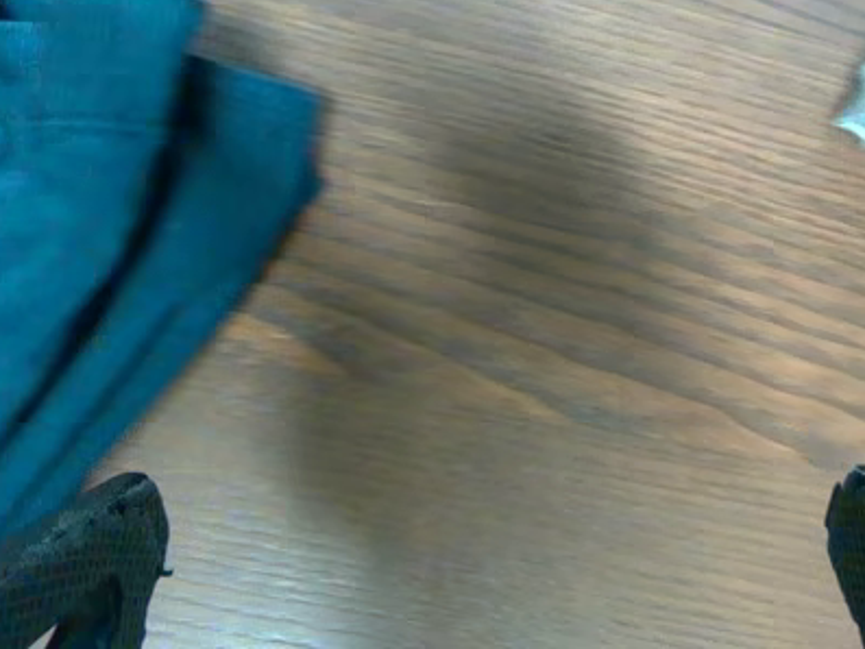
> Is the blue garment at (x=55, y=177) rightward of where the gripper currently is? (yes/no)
no
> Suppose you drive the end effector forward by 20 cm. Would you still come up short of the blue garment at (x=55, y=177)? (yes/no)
no
